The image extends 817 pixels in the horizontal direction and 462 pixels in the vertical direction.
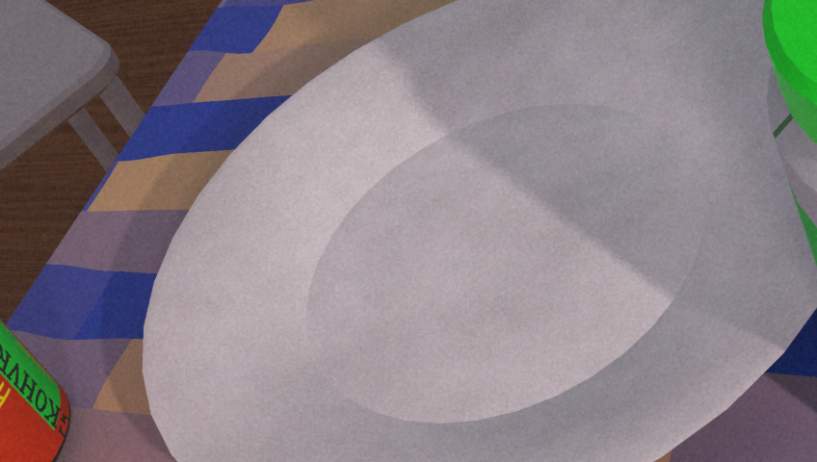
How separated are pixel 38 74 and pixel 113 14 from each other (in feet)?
3.568

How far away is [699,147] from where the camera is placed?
0.372 meters

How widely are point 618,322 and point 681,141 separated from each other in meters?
0.061

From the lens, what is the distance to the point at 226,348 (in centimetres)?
38.2

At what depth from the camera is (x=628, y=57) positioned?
0.402 meters

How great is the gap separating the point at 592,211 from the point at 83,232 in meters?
0.182

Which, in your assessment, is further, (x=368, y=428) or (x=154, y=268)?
(x=154, y=268)

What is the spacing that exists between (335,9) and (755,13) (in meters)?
0.171

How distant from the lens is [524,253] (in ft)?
1.224

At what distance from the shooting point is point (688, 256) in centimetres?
34.9

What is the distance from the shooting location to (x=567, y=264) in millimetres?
364

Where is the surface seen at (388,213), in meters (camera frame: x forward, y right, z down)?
(0.407, -0.006, -0.005)

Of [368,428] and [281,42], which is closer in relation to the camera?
[368,428]

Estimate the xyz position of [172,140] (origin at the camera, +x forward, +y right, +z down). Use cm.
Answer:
(48.8, -8.0, -3.1)

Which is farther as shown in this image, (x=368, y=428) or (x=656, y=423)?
(x=368, y=428)

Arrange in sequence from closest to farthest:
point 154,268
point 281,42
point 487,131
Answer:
point 487,131 < point 154,268 < point 281,42

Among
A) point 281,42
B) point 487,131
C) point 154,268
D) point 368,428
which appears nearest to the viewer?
point 368,428

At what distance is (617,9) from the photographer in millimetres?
411

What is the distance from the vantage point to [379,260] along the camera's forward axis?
0.395m

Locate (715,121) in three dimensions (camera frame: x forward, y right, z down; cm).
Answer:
(37.2, 7.9, -2.8)

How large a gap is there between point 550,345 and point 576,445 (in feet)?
0.134

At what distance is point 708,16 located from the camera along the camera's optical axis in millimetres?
390

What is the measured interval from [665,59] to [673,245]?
65 millimetres
